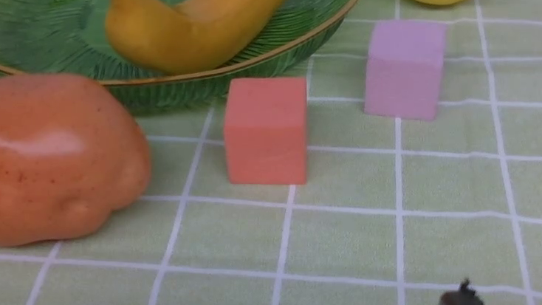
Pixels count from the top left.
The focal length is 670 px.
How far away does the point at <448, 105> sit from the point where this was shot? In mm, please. 338 mm
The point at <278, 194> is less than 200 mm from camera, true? no
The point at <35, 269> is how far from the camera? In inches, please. 10.8 in
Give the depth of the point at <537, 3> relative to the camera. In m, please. 0.406 m
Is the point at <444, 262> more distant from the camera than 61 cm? no
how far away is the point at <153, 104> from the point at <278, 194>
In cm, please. 8.7 cm
